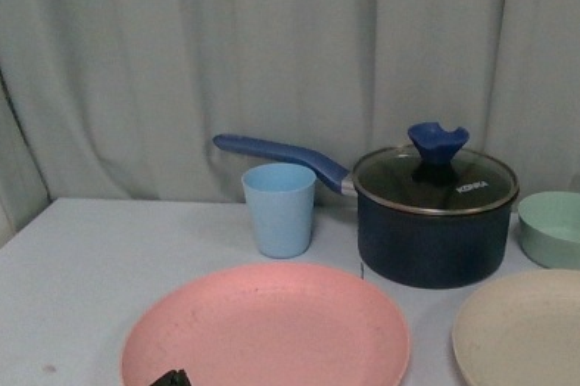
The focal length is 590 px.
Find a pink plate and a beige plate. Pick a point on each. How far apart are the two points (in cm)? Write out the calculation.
Pink plate: pixel (293, 351), depth ≈ 49.7 cm
Beige plate: pixel (574, 355), depth ≈ 49.1 cm
Gap in the image plane ≈ 23.6 cm
Depth gap = 49.7 - 49.1 = 0.6 cm
Distance = sqrt(gap in the image plane^2 + depth gap^2) = sqrt(23.6^2 + 0.6^2) = 23.6 cm
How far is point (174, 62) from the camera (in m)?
0.616
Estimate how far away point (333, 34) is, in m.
0.604
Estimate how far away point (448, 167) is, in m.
0.600
